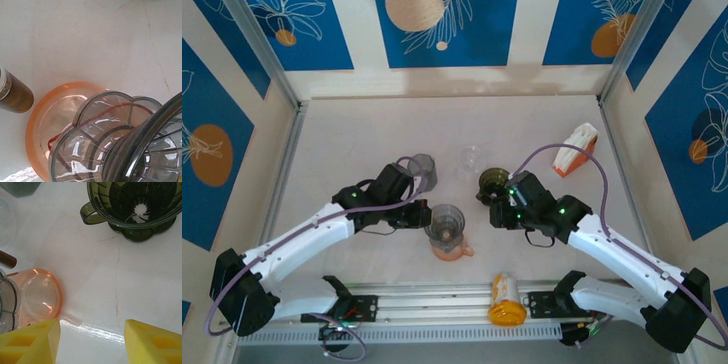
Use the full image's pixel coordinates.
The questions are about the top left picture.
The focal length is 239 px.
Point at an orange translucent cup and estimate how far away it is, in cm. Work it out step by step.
Position in the image: (49, 123)
Edges: (32, 167), (79, 81)
Apparent size = sqrt((79 - 32)^2 + (167 - 81)^2) = 98 px
Real size ≈ 9.3 cm
Depth = focal length * real size / apparent size = 239 * 9.3 / 98 = 22.7 cm
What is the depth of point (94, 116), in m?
0.145
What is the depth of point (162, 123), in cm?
8.1
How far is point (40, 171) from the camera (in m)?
0.221
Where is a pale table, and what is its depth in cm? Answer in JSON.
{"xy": [34, 14], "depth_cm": 20.8}
